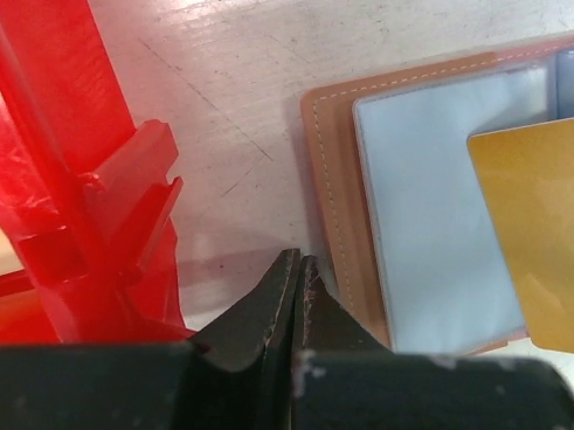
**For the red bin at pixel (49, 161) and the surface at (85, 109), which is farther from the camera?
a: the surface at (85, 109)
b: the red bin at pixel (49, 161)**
a

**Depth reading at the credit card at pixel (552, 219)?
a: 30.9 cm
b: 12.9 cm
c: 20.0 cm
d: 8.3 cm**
b

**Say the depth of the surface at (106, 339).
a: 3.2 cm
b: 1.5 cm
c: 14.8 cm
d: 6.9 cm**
d

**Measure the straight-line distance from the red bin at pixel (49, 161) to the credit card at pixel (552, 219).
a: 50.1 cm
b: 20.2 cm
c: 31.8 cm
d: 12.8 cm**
d

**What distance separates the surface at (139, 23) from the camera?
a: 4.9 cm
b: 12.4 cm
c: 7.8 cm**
b

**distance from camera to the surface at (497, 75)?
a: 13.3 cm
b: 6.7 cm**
a

